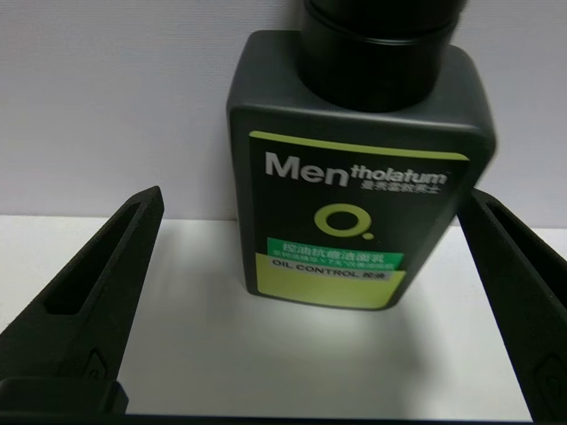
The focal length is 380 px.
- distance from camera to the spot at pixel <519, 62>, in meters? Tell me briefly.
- I'd say 0.127 meters.
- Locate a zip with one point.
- I can't answer that: there isn't a zip in the photo.
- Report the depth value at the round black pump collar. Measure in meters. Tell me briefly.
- Estimated at 0.081 meters.
